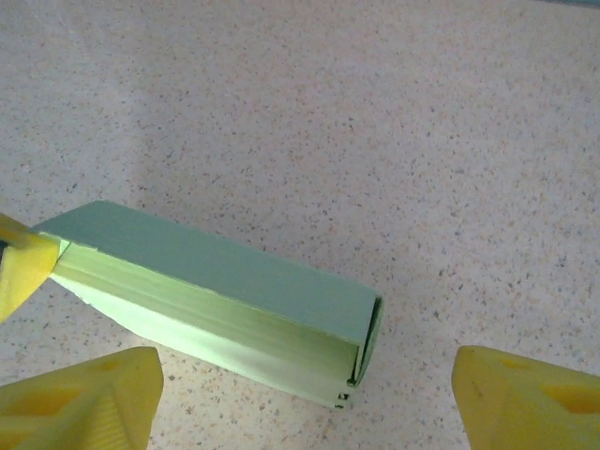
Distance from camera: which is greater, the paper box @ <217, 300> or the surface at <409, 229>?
It would be the surface at <409, 229>.
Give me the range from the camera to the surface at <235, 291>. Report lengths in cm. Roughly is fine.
Around 14 cm.
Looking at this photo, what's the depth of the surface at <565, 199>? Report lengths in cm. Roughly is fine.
The surface at <565, 199> sits about 29 cm away.
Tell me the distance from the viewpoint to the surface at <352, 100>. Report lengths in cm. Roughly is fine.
Around 36 cm.
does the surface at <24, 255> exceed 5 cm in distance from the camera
Yep.
